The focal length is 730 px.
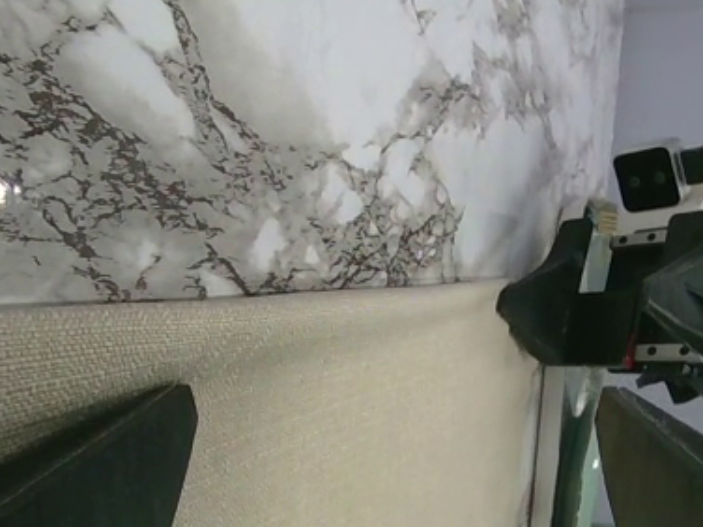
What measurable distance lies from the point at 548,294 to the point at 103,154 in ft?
1.108

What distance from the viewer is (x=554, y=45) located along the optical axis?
49.0 centimetres

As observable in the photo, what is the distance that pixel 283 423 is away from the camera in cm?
19.5

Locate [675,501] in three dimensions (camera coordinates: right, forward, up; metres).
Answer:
(0.047, 0.099, -0.034)

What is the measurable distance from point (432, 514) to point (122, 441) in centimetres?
23.6

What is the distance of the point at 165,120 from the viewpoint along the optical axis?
0.484 feet

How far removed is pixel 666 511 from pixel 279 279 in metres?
0.114

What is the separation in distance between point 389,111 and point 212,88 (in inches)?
3.82

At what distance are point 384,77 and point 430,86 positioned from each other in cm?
4.6

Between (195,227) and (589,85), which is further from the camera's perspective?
(589,85)

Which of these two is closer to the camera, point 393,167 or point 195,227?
point 195,227

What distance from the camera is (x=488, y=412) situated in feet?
1.317

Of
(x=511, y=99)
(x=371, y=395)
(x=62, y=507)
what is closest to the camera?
(x=62, y=507)

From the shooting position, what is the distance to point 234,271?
0.567ft

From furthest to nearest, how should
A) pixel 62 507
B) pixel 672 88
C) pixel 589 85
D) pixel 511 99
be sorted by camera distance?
pixel 672 88
pixel 589 85
pixel 511 99
pixel 62 507

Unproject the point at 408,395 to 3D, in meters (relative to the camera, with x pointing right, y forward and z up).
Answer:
(0.022, 0.280, -0.051)

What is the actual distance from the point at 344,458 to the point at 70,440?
0.131 m

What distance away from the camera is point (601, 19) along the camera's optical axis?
671 mm

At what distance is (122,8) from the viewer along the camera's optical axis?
5.33 inches

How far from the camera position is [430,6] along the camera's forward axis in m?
0.273

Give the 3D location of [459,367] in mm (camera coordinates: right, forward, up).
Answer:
(51, 341, -49)

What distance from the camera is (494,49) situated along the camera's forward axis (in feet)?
1.165

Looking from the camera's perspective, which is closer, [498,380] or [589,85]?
[498,380]
